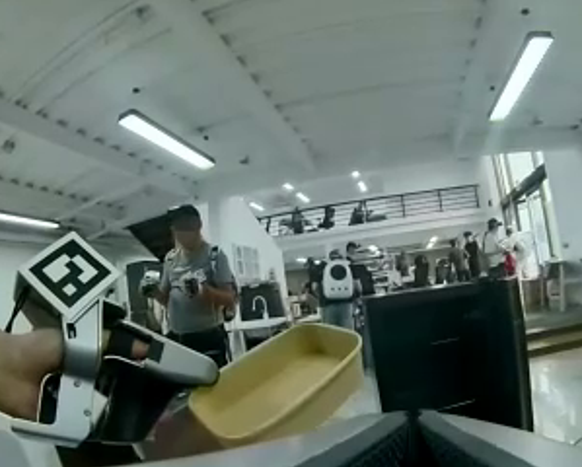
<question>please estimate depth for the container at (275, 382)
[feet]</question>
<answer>1.0</answer>
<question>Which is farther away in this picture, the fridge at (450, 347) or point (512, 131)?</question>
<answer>point (512, 131)</answer>
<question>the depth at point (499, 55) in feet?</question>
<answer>6.3</answer>
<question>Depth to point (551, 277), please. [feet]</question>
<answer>10.1</answer>
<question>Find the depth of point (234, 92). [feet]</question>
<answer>8.8</answer>
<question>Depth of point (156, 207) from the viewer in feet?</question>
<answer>16.7</answer>
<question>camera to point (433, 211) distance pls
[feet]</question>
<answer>14.2</answer>
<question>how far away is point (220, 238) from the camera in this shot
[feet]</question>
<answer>15.0</answer>
